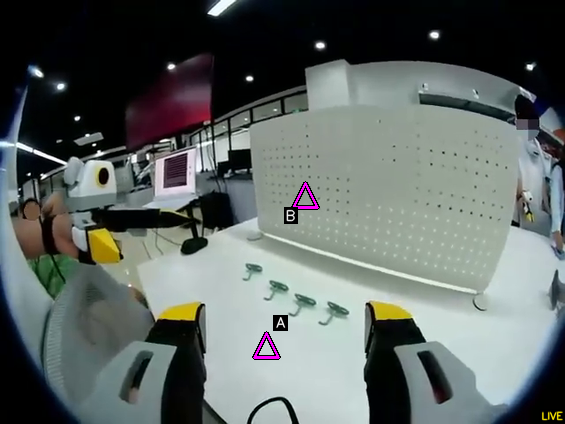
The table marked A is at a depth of 239 millimeters.
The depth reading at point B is 480 millimeters.
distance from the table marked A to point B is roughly 359 millimeters
